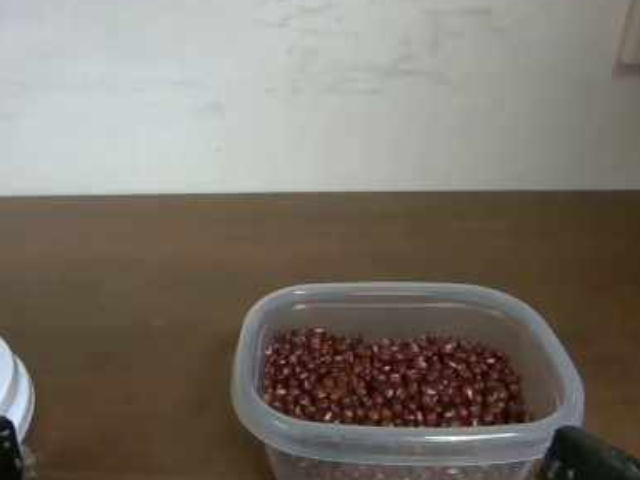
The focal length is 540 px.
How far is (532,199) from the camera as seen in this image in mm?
612

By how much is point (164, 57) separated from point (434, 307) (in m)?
0.40

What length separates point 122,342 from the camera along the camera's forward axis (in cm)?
38.4

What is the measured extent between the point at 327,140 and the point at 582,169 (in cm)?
28.9

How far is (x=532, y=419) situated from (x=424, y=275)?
209 mm

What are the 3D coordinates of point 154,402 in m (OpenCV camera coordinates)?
(-0.105, 0.102, 0.333)

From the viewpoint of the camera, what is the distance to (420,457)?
0.22 metres

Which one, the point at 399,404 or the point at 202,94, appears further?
the point at 202,94

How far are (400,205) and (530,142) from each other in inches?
6.28

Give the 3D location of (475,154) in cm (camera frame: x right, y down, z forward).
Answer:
(17.2, -9.5, 61.4)

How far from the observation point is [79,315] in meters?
0.41

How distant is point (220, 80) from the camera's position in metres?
0.57

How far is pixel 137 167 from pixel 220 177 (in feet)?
0.32

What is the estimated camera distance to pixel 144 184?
0.62 m

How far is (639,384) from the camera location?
35.5 cm

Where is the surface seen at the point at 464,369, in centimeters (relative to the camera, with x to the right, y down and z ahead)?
(7.6, 6.9, 29.2)

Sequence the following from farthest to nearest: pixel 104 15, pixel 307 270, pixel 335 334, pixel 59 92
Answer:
pixel 59 92 → pixel 104 15 → pixel 307 270 → pixel 335 334

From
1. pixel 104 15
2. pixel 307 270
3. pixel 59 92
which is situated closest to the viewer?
pixel 307 270

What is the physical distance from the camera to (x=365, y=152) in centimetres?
61.0

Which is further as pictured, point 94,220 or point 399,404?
point 94,220

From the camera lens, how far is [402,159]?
61.4cm

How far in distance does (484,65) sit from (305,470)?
463mm
